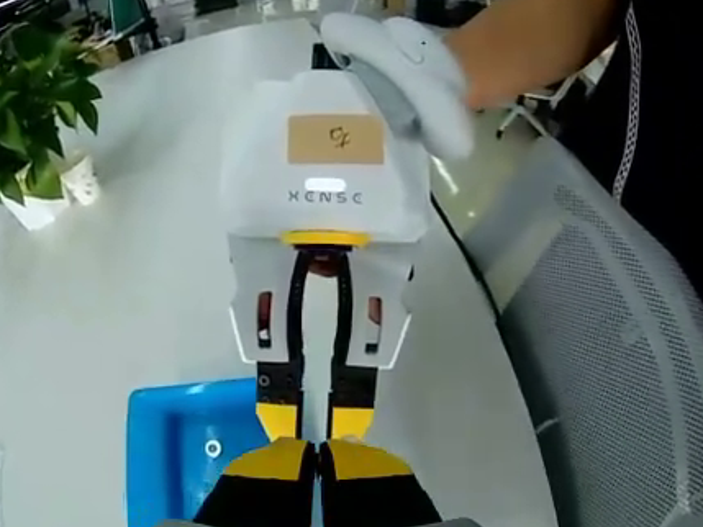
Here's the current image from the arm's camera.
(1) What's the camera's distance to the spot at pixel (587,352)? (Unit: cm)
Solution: 25.4 centimetres
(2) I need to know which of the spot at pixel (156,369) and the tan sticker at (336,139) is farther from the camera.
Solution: The spot at pixel (156,369)
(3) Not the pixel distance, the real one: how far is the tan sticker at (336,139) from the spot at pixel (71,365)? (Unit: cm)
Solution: 38.5 centimetres
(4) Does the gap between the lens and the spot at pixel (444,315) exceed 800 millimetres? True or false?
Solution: False
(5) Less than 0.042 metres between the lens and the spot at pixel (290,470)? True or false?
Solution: False
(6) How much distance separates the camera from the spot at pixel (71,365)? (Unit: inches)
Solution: 10.9 inches
